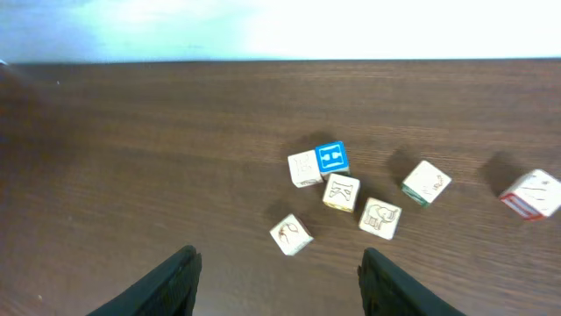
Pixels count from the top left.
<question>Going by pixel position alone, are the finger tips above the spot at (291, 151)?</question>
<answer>No.</answer>
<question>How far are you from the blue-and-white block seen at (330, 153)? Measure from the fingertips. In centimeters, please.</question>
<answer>That's about 22.0 centimetres.</answer>
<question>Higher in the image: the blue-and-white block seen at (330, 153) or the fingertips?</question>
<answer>In the image, the blue-and-white block seen at (330, 153) appears higher than the fingertips.</answer>
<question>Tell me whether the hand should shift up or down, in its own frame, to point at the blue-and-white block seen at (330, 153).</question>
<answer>The gripper should go down.</answer>
